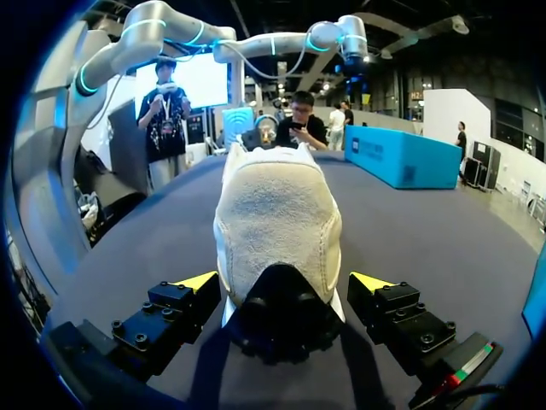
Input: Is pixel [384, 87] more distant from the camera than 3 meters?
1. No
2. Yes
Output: 2
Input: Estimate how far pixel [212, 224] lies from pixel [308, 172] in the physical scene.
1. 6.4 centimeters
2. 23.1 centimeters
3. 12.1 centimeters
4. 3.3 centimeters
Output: 2
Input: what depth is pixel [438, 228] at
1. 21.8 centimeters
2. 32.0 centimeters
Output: 1
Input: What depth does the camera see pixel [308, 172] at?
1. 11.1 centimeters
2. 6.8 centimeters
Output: 2
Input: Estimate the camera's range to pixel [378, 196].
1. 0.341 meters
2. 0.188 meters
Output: 1
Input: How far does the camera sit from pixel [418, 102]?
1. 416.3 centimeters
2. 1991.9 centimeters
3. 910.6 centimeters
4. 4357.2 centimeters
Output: 1
